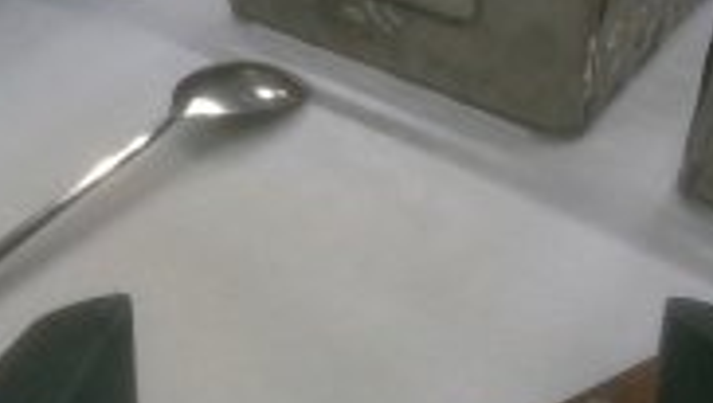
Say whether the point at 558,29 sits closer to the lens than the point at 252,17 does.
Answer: Yes
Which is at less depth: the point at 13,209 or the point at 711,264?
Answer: The point at 711,264 is nearer the lens.
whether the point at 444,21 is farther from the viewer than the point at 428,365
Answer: Yes
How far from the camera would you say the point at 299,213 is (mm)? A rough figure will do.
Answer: About 259 mm from the camera.
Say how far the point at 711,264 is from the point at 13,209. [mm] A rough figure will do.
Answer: Close to 210 mm.
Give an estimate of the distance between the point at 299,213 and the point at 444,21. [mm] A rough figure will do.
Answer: Approximately 73 mm.
